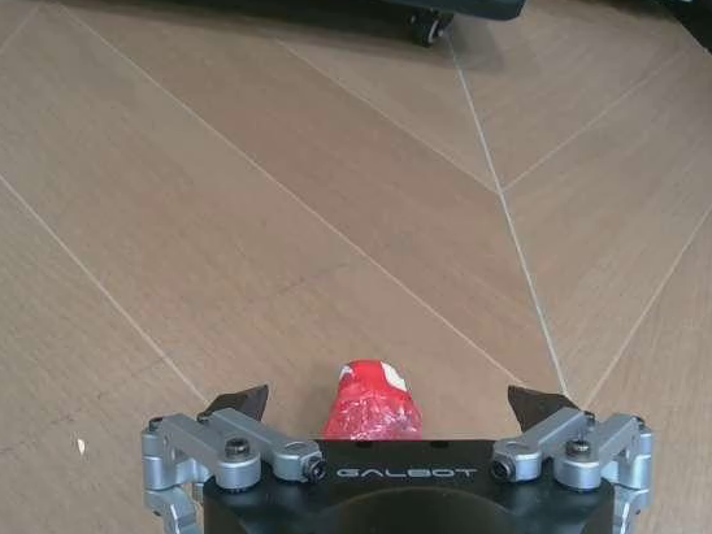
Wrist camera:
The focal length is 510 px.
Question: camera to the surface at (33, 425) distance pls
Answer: 23.1 centimetres

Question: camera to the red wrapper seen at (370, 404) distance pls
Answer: 21.9 centimetres

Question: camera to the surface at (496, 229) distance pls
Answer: 38.5 centimetres

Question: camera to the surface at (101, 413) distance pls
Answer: 24.0 centimetres

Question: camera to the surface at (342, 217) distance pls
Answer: 35.8 centimetres

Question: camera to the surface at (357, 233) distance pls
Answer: 35.2 centimetres

